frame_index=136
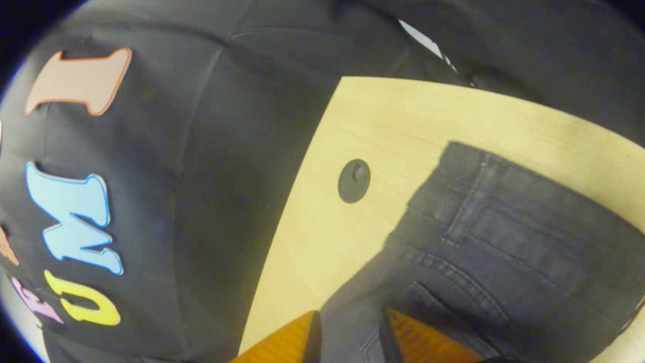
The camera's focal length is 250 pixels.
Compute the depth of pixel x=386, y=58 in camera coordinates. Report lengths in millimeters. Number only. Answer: 567
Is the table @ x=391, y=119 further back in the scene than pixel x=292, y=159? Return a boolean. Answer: False
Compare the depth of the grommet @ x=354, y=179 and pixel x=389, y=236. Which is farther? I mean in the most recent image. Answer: grommet @ x=354, y=179
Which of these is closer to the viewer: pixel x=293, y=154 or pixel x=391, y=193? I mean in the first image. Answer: pixel x=391, y=193
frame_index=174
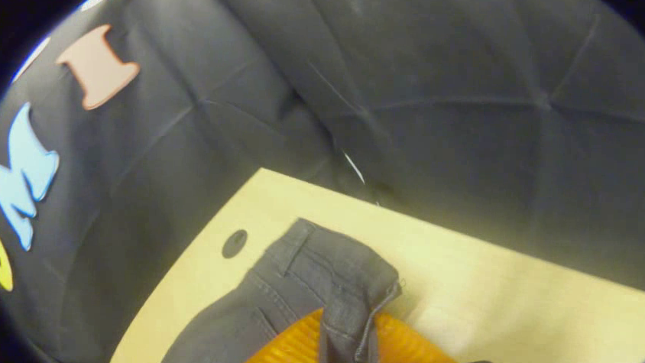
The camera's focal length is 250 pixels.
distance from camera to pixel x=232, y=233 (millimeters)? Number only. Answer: 384
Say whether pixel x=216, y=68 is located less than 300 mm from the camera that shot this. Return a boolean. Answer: False
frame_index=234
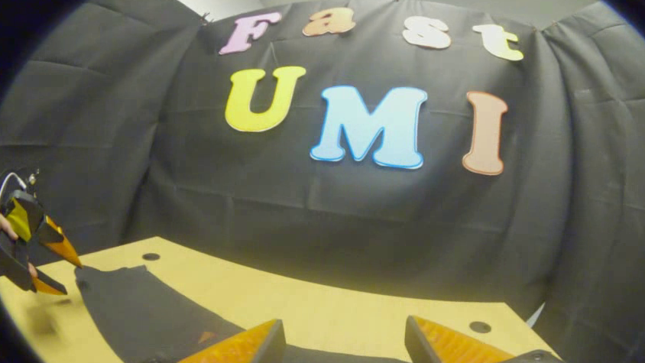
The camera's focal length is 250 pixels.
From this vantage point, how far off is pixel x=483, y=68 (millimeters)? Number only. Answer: 701
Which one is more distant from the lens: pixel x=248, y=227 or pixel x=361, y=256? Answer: pixel x=248, y=227
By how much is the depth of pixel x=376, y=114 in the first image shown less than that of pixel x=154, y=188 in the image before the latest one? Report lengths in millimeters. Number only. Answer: 211
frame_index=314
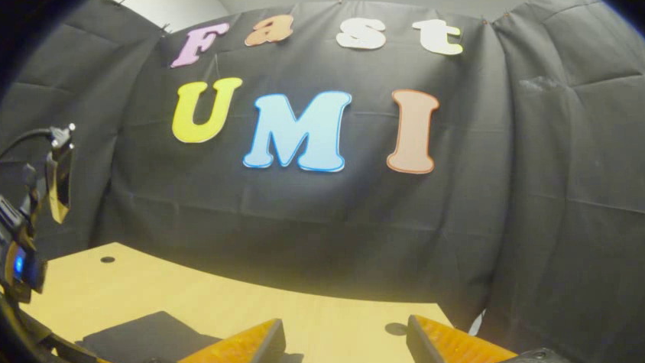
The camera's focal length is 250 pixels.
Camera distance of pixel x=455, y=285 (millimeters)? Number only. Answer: 682
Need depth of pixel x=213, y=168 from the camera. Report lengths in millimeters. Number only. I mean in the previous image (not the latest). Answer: 986
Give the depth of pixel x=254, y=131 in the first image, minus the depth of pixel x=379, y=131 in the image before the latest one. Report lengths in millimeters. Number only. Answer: -225
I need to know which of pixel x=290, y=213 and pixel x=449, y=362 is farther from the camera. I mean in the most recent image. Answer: pixel x=290, y=213
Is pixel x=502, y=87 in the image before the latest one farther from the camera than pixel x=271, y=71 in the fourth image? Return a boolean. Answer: False
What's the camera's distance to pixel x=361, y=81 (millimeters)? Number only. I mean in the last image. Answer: 821
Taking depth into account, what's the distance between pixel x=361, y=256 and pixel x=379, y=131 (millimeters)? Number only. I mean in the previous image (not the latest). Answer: 457
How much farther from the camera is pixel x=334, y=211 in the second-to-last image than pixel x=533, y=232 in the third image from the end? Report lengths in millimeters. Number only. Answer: 402
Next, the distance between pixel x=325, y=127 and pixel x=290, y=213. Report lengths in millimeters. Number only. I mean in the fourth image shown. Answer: 341
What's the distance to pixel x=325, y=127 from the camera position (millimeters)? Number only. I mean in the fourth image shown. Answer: 817
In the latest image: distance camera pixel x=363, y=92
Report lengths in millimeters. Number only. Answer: 813
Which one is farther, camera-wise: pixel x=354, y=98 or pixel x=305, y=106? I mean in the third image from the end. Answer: pixel x=305, y=106
